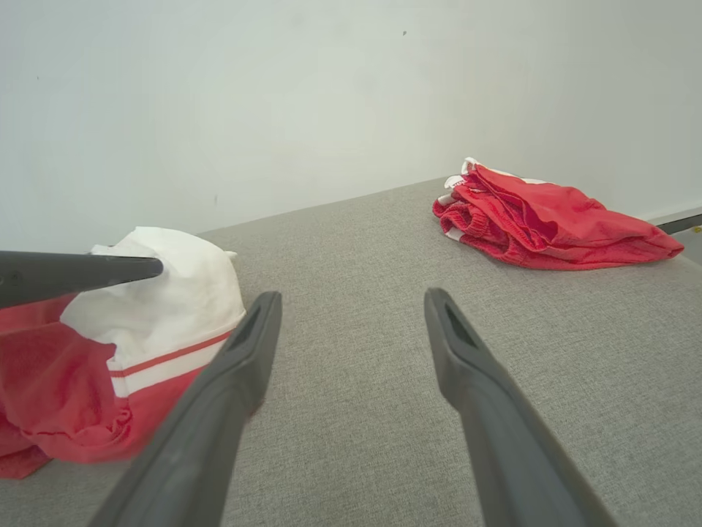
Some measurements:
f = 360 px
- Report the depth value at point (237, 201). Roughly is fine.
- Approximately 27 in.
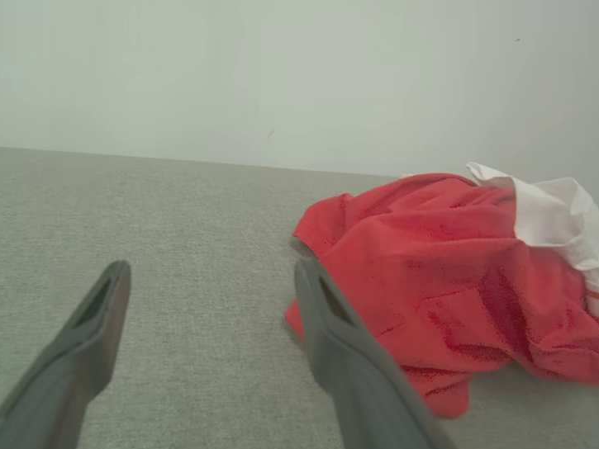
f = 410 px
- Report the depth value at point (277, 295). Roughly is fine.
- Approximately 11 in.
